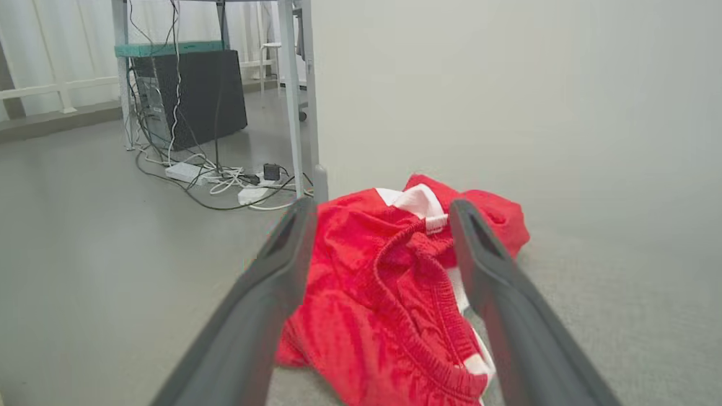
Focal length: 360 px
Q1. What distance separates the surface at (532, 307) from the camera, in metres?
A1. 0.066 metres, roughly.

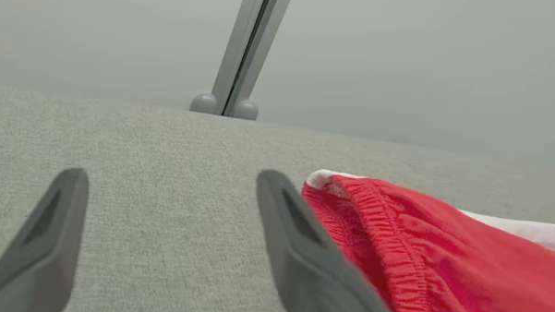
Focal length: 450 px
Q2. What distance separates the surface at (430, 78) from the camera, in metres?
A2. 0.786 metres, roughly.

